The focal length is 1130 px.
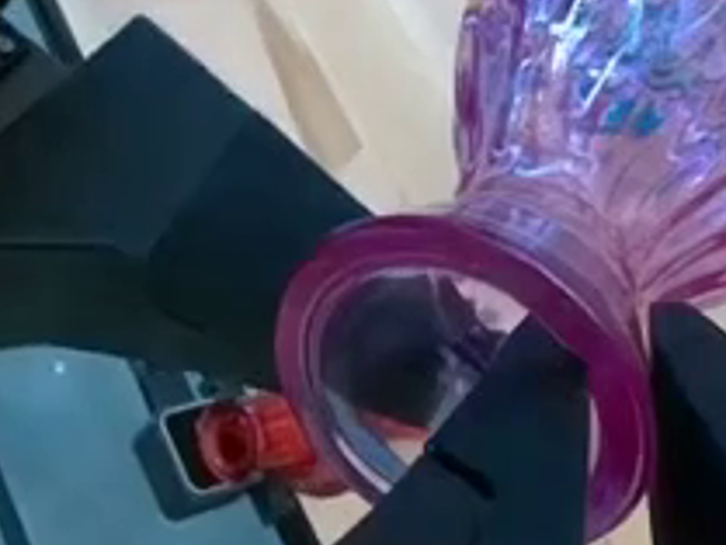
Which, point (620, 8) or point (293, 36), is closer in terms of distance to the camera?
point (620, 8)

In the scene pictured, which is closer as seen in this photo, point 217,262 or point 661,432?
point 661,432

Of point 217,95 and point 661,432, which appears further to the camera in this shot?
point 217,95

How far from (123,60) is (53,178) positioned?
0.025 meters

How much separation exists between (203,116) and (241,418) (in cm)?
26.4

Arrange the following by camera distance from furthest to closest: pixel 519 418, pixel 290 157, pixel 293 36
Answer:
1. pixel 293 36
2. pixel 290 157
3. pixel 519 418

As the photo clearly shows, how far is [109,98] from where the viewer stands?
0.452ft

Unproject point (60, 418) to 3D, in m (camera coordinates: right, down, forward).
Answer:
(-0.522, 0.250, 2.095)

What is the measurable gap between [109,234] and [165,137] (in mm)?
20

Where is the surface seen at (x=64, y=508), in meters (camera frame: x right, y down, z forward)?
(-0.514, 0.408, 2.104)

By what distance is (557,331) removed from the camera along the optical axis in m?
0.096

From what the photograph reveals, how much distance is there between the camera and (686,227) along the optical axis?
0.122 meters

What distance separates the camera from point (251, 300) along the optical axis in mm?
126

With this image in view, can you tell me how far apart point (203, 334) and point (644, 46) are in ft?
0.194

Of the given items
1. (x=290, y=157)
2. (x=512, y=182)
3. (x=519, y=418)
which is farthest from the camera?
(x=290, y=157)

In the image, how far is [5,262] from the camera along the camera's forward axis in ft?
0.388

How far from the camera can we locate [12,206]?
0.120 metres

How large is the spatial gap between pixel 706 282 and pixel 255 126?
0.196 feet

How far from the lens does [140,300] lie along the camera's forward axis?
0.405 feet

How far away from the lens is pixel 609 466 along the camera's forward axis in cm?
9.3

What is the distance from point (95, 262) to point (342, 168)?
40.5 cm

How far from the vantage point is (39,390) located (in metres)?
2.126

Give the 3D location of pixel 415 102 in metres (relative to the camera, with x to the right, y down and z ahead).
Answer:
(0.024, -0.075, 0.491)
